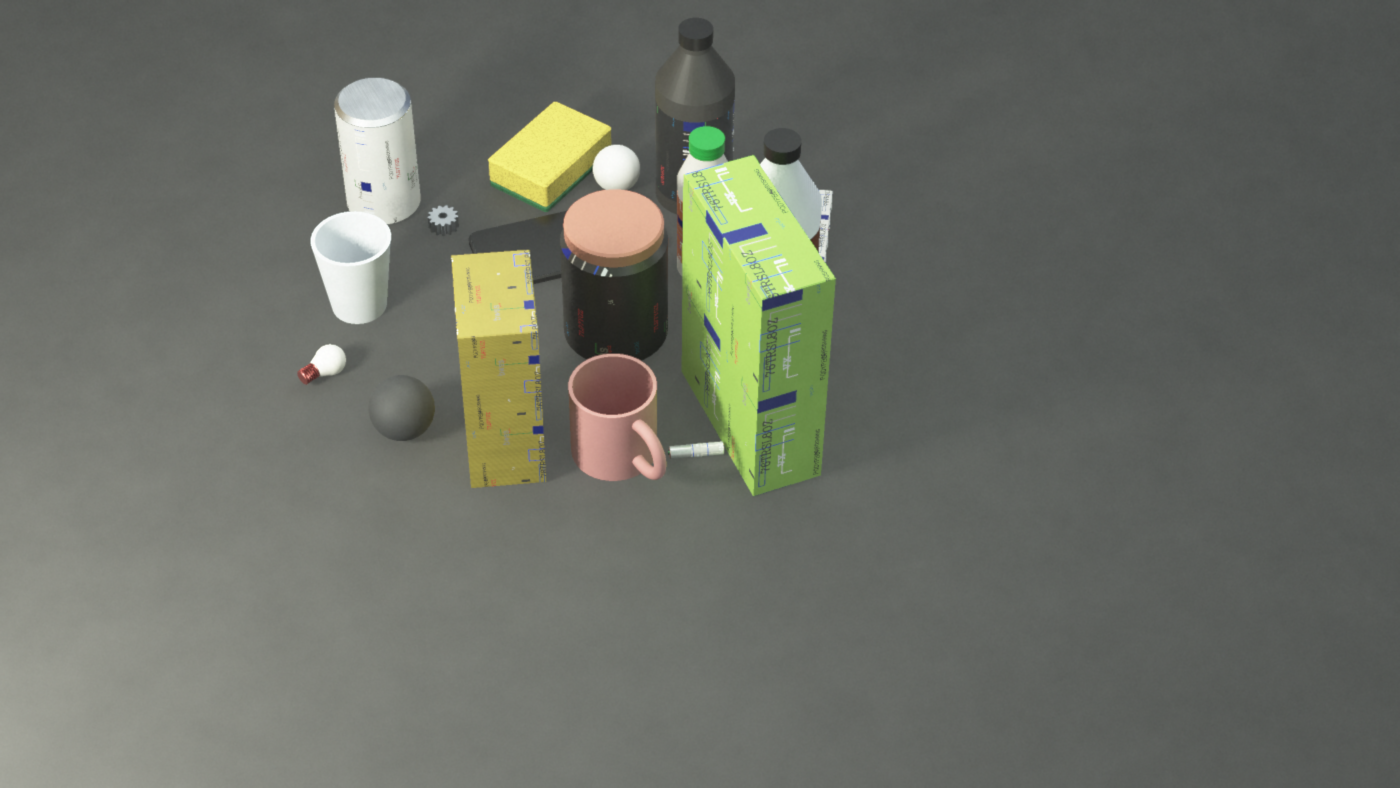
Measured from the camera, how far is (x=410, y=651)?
1763mm

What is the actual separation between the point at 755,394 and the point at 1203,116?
656mm

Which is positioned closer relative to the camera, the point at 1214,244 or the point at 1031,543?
the point at 1031,543

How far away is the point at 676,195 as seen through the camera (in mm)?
2086

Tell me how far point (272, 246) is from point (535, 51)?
1.166ft

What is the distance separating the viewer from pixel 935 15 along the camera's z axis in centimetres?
230.7

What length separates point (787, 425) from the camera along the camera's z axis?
1826mm

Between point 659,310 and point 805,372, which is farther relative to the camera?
point 659,310

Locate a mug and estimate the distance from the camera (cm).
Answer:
[615,435], 184.3 cm

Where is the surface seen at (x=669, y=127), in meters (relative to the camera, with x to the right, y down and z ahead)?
(-0.027, -0.233, 2.034)

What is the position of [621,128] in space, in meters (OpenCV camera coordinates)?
(-0.074, -0.249, 2.183)

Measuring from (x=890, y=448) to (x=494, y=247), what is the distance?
408mm

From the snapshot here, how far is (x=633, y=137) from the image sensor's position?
217.5cm

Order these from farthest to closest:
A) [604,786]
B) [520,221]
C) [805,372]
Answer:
[520,221] > [805,372] > [604,786]

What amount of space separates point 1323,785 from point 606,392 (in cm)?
63.8

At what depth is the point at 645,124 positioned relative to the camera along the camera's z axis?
2188mm

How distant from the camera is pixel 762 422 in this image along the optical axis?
1811 millimetres

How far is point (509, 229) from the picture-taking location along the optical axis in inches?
81.65

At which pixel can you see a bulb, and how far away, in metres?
[323,364], 1.941 metres
